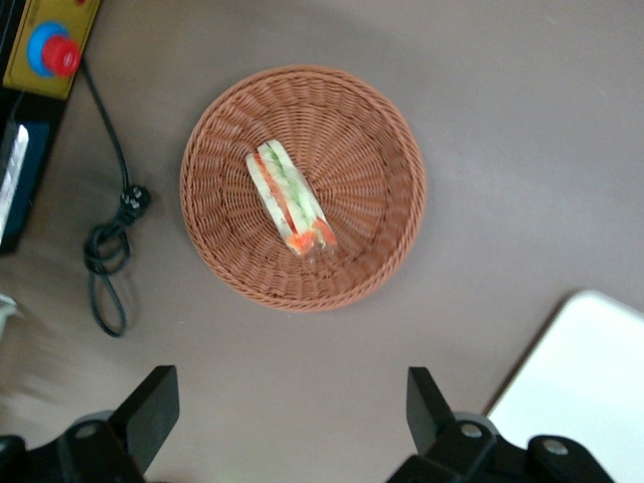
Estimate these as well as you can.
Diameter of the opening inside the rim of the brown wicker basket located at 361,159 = 27cm
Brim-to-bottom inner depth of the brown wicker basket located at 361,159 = 4cm
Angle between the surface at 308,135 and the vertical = 89 deg
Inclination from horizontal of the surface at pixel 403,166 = 62 deg
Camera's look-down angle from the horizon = 78 deg
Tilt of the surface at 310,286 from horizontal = 53 deg
